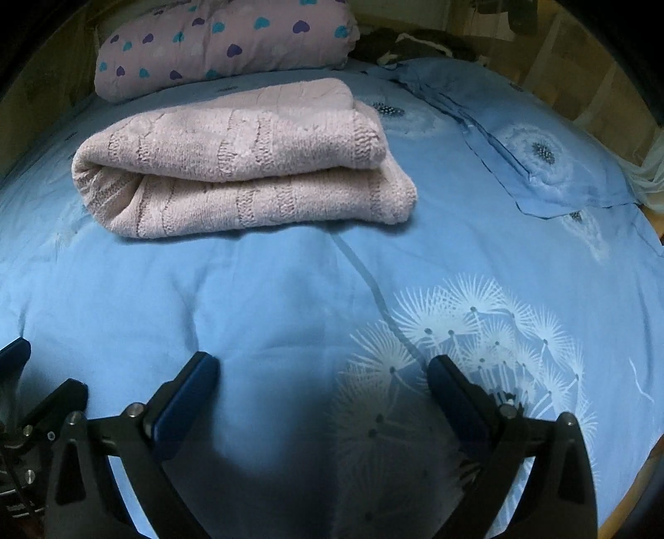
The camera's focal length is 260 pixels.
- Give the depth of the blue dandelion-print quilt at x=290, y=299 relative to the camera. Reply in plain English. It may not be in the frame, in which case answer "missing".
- Seen from the camera, the blue dandelion-print quilt at x=290, y=299 lies at a depth of 4.9 inches.
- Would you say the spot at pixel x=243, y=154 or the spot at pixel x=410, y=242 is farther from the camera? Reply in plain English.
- Seen from the camera, of the spot at pixel x=243, y=154 and the spot at pixel x=410, y=242 the further one is the spot at pixel x=410, y=242.
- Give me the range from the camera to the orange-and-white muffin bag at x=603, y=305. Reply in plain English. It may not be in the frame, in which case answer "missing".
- missing
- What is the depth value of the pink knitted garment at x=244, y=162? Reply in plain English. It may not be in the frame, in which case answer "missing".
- The distance between the lens and the pink knitted garment at x=244, y=162 is 4.7 inches.
